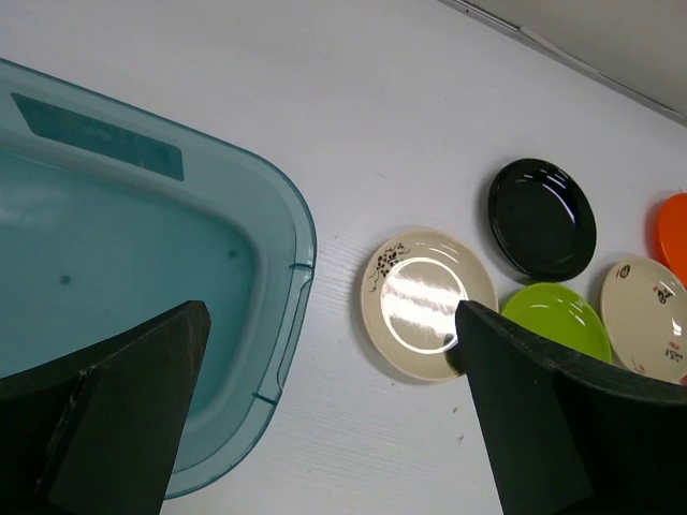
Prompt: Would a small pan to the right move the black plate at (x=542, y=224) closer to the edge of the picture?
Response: No.

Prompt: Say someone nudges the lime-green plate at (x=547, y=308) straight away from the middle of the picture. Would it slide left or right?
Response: Right.

